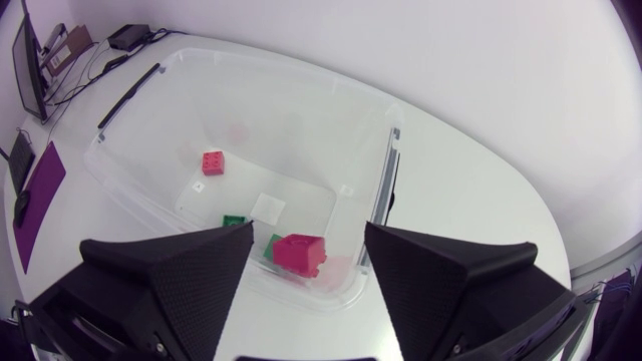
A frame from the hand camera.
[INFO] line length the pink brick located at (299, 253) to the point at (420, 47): 42 cm
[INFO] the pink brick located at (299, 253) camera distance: 20 cm
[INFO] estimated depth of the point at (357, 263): 14 cm
